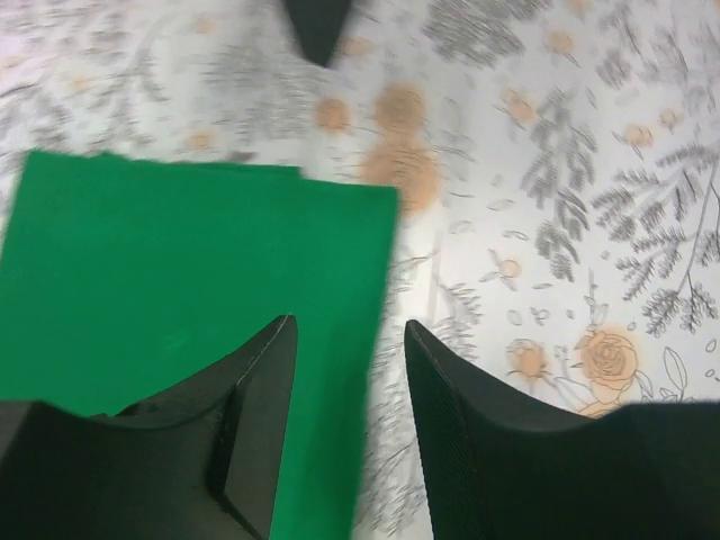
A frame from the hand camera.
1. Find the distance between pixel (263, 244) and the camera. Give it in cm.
~22.9 cm
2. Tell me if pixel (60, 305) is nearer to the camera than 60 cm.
yes
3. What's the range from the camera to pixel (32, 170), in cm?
~25.2 cm
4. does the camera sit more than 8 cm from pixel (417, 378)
yes
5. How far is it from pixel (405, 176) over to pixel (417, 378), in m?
~0.157 m
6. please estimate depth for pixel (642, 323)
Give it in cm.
~21.8 cm
